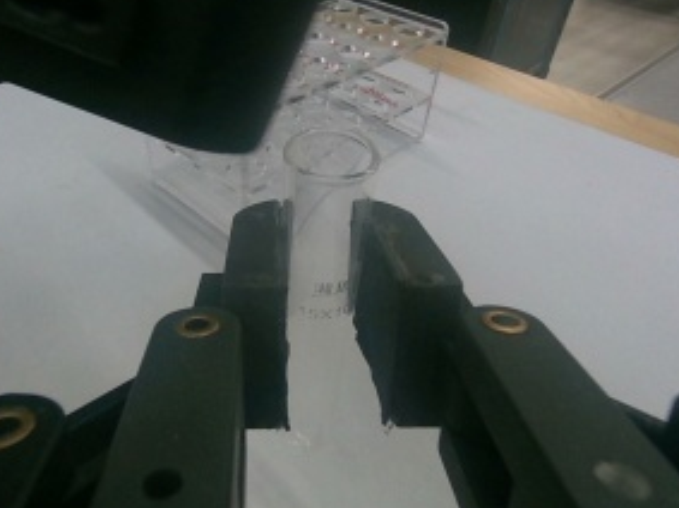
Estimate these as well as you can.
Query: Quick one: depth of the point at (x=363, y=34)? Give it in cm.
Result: 29.1 centimetres.
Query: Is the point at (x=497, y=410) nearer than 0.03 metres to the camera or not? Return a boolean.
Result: False
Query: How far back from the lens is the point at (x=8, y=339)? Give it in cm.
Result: 19.9 centimetres.
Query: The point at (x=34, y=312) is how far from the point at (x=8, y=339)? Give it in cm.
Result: 1.6 centimetres.
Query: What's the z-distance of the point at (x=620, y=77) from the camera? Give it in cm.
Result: 217.9 centimetres.
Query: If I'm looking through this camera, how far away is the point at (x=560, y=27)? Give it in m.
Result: 1.815 metres.
